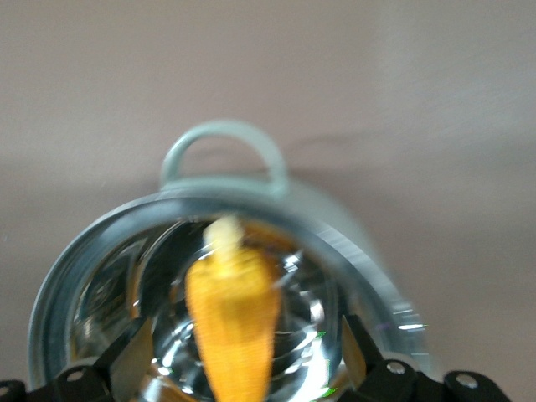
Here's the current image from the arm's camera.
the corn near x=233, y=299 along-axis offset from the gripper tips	20 mm
